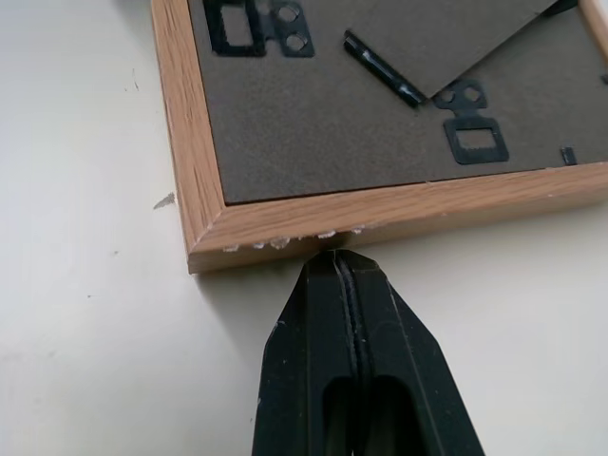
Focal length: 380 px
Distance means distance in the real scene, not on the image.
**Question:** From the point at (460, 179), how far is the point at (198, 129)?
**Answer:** 7 centimeters

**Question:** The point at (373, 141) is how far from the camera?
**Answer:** 10 centimeters

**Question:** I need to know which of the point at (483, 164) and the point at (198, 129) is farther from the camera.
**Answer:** The point at (483, 164)

